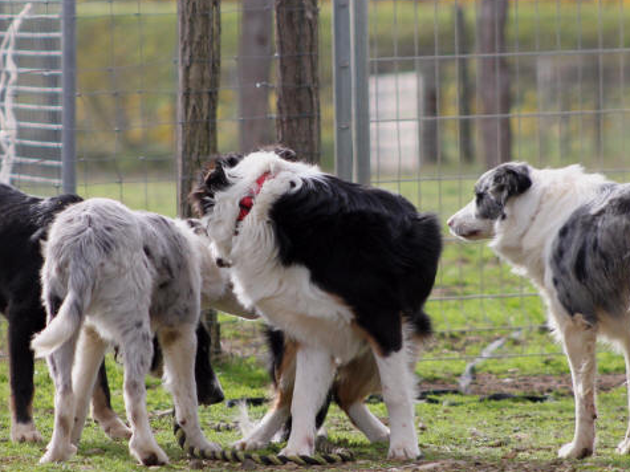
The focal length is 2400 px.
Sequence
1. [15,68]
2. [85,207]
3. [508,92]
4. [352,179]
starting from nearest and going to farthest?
[85,207] < [352,179] < [15,68] < [508,92]

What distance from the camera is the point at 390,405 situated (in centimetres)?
1049

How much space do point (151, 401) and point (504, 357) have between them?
10.5ft

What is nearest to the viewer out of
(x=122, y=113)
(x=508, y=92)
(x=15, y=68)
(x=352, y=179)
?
(x=352, y=179)

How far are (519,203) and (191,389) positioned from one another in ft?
7.04

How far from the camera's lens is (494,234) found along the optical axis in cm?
1212

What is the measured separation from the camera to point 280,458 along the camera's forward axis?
10.3 meters

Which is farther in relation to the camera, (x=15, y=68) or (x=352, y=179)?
(x=15, y=68)

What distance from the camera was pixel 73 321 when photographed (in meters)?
9.36

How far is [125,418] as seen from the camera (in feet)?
41.8

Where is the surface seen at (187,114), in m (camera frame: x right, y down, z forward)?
(-0.80, -0.76, 15.02)

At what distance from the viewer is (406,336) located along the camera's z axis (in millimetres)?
10711

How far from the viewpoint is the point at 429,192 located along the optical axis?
2476 centimetres

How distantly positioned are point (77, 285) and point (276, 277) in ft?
3.85

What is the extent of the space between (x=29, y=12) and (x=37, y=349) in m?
9.87

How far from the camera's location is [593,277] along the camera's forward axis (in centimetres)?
1077

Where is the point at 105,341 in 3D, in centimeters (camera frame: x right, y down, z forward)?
(-91, 46, 1043)

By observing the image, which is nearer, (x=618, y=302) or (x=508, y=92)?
(x=618, y=302)

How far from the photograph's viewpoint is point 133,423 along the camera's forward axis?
32.8 feet

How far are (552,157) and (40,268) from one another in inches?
1463

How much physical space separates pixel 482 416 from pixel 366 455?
2.15 meters

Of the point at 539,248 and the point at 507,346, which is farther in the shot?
the point at 507,346

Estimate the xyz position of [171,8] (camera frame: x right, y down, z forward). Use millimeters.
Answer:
(-2922, -4641, 48995)
